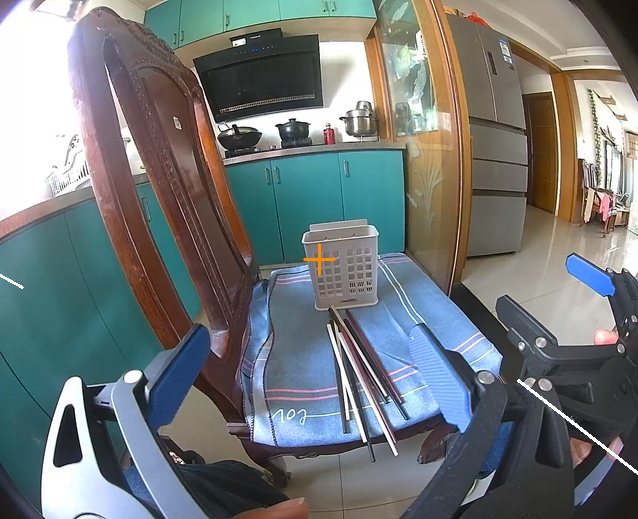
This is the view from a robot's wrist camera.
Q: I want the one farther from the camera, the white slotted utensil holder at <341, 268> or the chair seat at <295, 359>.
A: The white slotted utensil holder.
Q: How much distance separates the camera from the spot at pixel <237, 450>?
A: 55 centimeters.
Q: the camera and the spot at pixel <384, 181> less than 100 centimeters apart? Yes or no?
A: No.
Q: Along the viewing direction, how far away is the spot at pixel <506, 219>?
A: 134 centimeters.
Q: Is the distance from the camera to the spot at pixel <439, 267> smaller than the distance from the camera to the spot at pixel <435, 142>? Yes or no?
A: No.
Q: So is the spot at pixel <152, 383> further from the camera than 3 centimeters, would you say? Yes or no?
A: Yes.
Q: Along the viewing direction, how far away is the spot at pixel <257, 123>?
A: 173 centimeters.
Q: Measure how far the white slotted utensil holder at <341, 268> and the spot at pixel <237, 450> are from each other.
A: 63 centimeters.
